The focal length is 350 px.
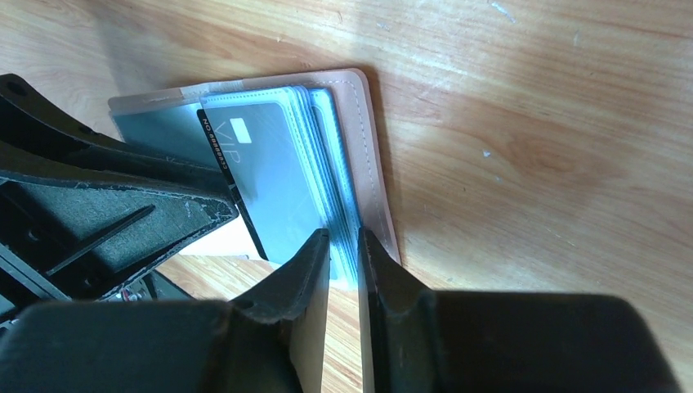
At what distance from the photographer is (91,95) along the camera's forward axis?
0.242 metres

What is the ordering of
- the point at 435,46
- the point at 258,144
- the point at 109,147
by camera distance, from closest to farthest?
the point at 435,46
the point at 258,144
the point at 109,147

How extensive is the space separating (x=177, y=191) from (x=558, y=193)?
0.474 ft

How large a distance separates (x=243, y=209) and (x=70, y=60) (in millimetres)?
175

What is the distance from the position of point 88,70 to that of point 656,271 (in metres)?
0.302

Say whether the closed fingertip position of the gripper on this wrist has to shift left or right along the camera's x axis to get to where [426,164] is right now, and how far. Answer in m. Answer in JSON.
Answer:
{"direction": "right", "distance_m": 0.035}

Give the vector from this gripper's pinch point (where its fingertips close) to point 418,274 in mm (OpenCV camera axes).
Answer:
(39, 17, 3)

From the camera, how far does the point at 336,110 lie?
0.122 metres

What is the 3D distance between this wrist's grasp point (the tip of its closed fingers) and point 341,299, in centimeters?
6.3

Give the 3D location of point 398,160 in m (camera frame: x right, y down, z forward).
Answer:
(0.020, -0.012, 0.127)

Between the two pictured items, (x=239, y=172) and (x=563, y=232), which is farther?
(x=239, y=172)

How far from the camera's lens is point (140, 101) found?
17.8 cm

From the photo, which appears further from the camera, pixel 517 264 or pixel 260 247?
pixel 260 247

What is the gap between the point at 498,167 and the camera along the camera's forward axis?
0.353 ft

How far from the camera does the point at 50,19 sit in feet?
0.713

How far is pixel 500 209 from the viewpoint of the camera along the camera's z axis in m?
0.115

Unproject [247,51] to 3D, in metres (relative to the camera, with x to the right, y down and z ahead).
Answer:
(-0.039, -0.057, 0.141)

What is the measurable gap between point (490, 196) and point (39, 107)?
0.664 ft

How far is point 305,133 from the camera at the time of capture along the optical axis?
0.126m

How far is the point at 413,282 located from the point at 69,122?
18.2 cm

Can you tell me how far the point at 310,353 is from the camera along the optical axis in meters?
0.079

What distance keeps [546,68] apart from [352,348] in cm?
19.0

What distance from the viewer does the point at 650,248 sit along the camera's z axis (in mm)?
96

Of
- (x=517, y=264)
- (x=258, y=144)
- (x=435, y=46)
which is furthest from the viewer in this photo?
(x=258, y=144)

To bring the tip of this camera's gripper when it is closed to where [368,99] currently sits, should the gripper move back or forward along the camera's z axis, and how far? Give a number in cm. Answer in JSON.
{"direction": "back", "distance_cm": 3.2}

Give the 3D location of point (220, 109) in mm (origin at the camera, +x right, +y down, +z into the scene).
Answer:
(-50, -34, 142)

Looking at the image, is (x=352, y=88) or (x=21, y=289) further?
(x=21, y=289)
